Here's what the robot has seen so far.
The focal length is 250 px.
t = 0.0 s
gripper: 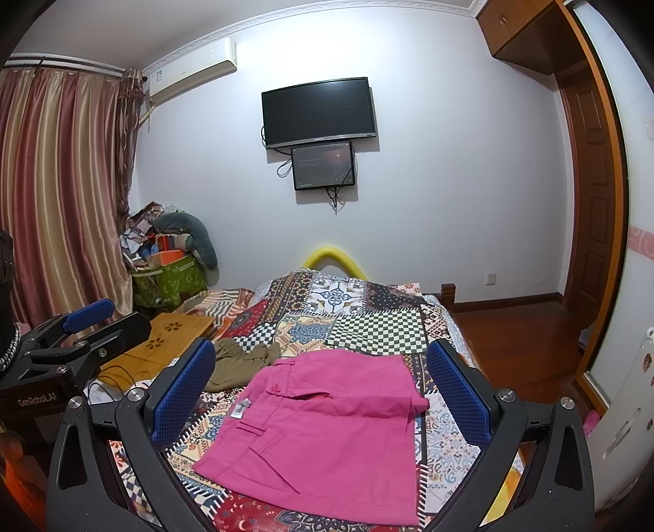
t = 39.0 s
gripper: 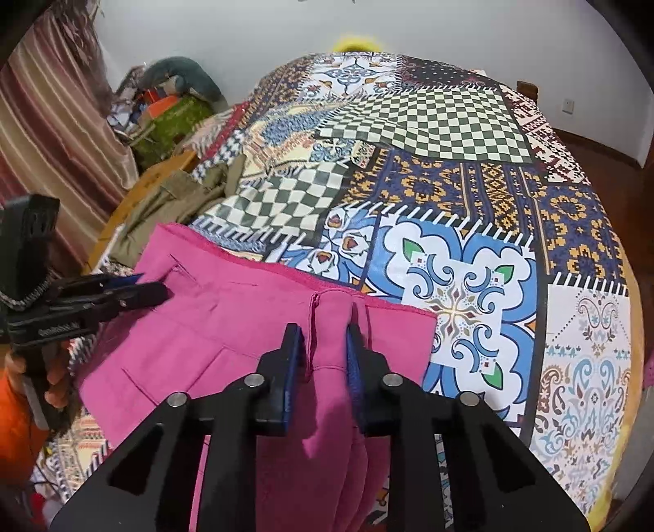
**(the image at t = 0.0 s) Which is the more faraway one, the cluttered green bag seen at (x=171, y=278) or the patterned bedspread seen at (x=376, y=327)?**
Between the cluttered green bag seen at (x=171, y=278) and the patterned bedspread seen at (x=376, y=327), the greater distance from the camera belongs to the cluttered green bag.

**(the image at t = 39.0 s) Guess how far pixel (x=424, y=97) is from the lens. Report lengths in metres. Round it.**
The camera is separated from pixel (x=424, y=97) by 0.3 meters.

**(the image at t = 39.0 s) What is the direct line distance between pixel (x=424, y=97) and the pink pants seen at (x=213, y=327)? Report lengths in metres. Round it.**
The straight-line distance between pixel (x=424, y=97) and the pink pants seen at (x=213, y=327) is 0.4 meters.

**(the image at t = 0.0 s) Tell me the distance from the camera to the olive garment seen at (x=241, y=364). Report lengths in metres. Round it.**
The distance from the camera to the olive garment seen at (x=241, y=364) is 0.6 meters.

